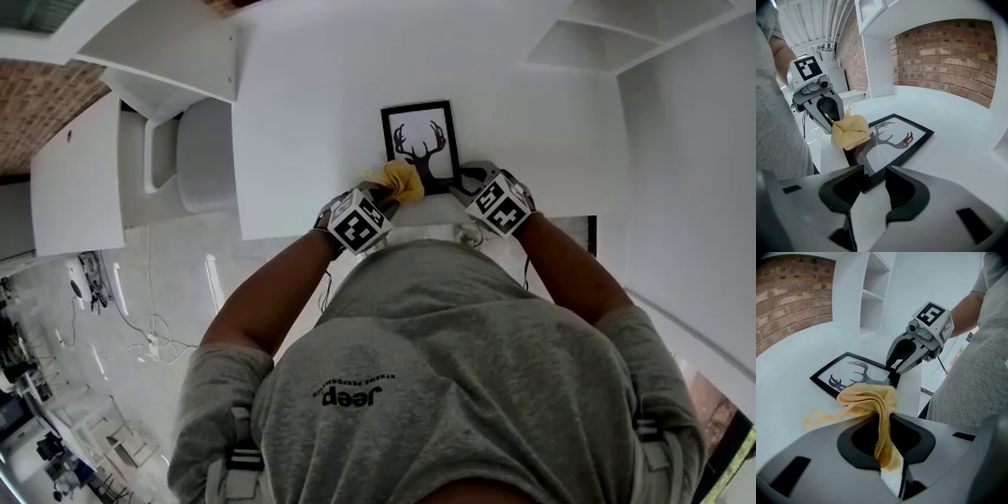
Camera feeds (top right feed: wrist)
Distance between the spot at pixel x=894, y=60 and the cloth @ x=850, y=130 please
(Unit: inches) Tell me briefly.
Around 30.9 in, point to point.
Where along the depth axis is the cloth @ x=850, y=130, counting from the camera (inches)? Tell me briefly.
Looks like 6.2 in.
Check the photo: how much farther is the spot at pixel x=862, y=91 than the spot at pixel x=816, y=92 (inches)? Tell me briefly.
45.2 in more distance.
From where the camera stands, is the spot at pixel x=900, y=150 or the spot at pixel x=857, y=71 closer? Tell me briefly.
Closer: the spot at pixel x=900, y=150
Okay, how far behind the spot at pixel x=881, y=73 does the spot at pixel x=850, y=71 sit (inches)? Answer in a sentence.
The spot at pixel x=850, y=71 is 39.5 in farther back.
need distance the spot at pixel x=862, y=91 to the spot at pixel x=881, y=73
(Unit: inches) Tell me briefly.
~33.3 in
